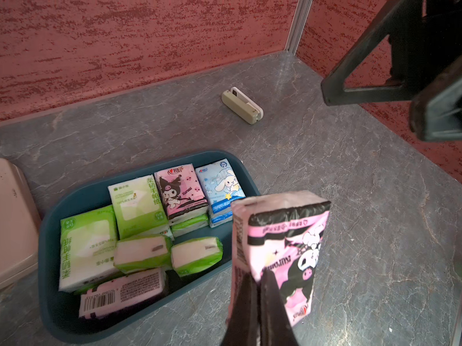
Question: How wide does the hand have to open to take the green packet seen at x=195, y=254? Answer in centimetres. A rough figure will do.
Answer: 4

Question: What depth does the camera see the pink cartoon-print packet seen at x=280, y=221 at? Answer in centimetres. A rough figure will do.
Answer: 9

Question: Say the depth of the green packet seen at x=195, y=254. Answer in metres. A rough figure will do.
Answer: 0.22

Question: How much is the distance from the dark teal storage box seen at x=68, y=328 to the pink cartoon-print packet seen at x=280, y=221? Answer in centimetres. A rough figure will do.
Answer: 23

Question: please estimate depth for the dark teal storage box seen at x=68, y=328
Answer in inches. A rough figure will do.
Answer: 7

